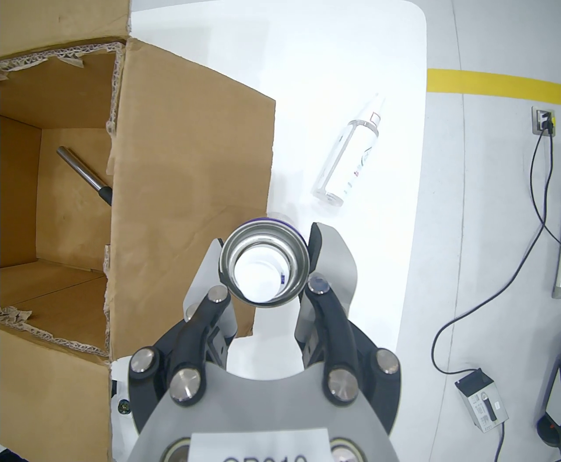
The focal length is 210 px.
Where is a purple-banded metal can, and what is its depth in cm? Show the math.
Location: (246, 246)
Edge pixels: (218, 262), (309, 262)
Apparent size = 309 - 218 = 91 px
Actual size ~ 4.2 cm
Depth = focal length * actual size / apparent size = 210 * 4.2 / 91 = 9.7 cm
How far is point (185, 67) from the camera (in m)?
0.154
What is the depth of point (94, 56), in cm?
13.8
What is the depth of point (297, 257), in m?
0.094
